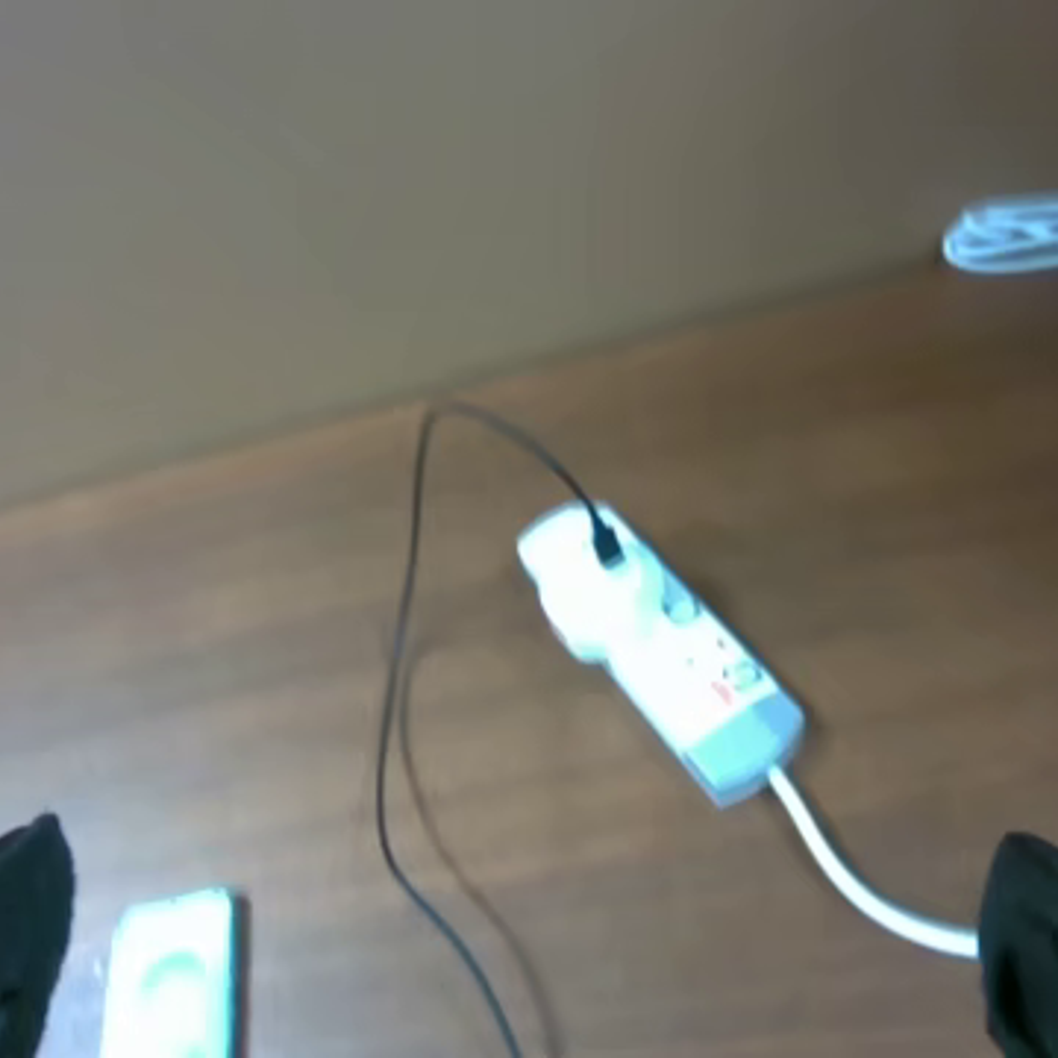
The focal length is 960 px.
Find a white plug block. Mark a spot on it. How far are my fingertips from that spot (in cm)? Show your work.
Where the fingertips would meet: at (523, 877), depth: about 9.5 cm
White plug block: at (636, 627), depth: about 53.9 cm
Forward = object depth - fingertip depth = 53.9 - 9.5 = 44.4 cm
Right of the fingertips: about 6.3 cm
Down from the fingertips: about 2.2 cm
Straight-line distance = sqrt(forward^2 + right^2 + down^2) = sqrt(44.4^2 + 6.3^2 + 2.2^2) = 44.9 cm
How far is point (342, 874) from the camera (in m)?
0.524
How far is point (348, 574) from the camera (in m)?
0.656
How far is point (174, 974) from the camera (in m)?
0.507
